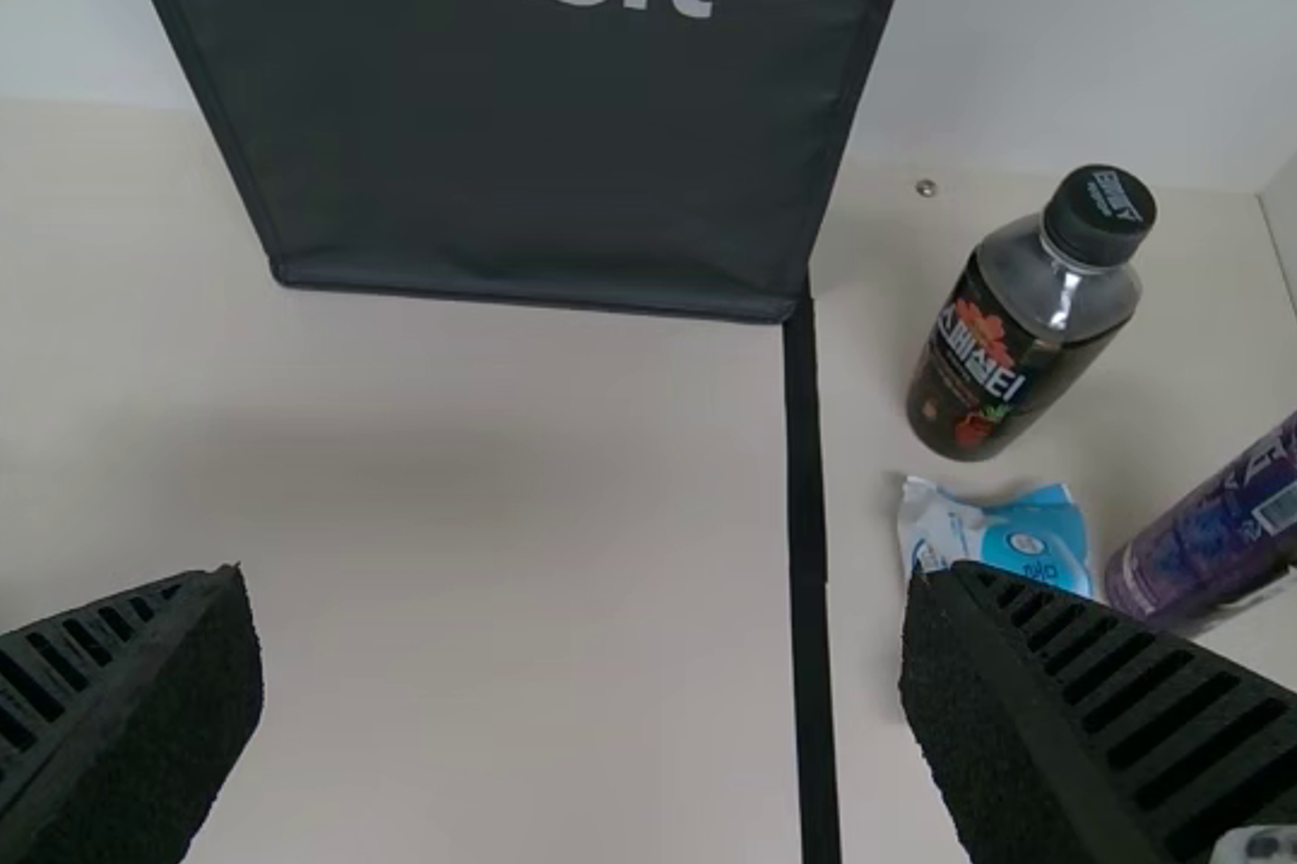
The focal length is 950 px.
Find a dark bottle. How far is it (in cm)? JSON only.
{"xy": [1009, 340], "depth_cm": 41.8}
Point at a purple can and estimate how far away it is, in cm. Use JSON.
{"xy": [1250, 528], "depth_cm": 38.8}
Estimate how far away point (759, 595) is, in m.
0.466
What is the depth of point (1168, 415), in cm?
53.3
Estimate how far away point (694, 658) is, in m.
0.450
